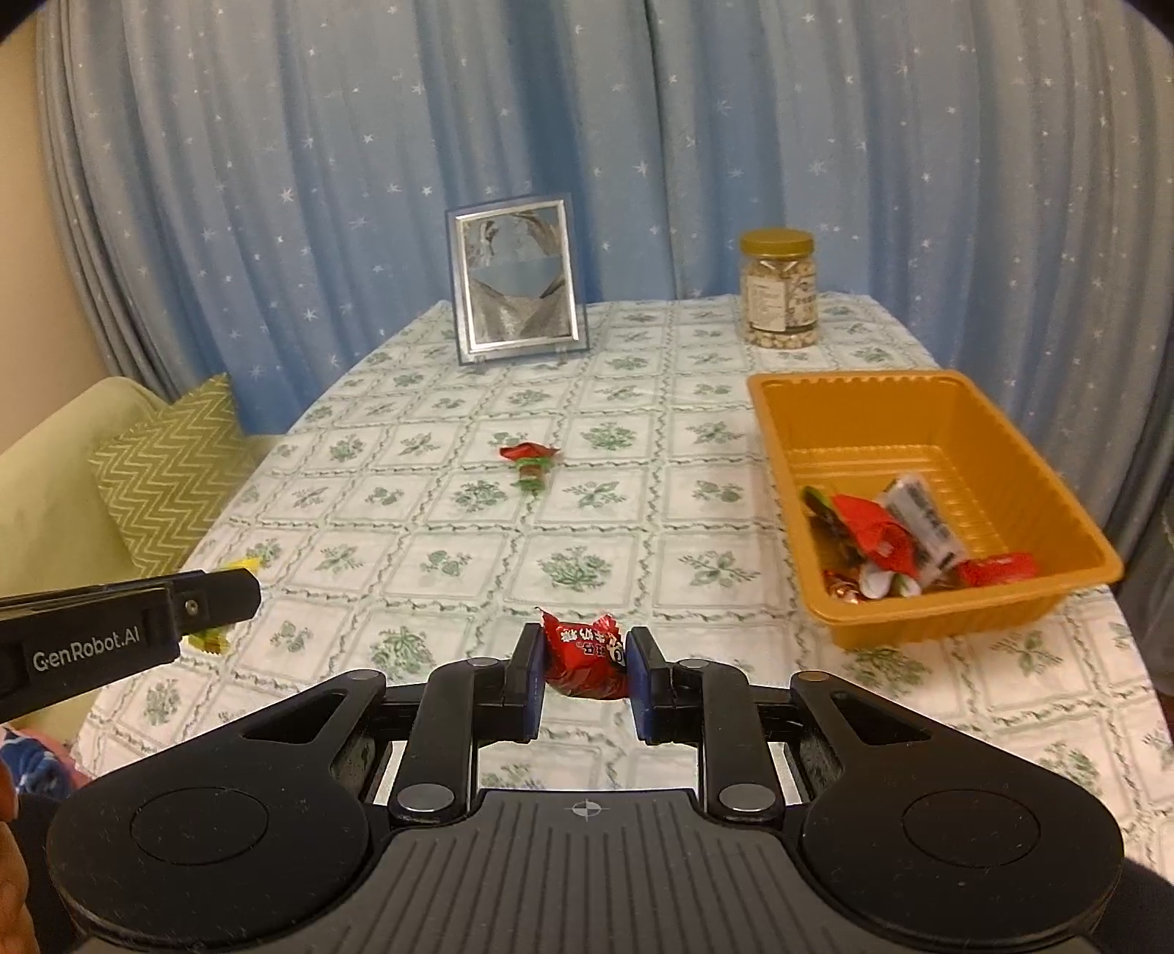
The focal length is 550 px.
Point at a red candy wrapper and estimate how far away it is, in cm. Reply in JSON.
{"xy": [585, 667], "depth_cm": 12.9}
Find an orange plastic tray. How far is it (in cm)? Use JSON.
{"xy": [845, 432], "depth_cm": 44.0}
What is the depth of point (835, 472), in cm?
42.3
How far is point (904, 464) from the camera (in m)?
0.415
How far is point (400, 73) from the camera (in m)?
0.681
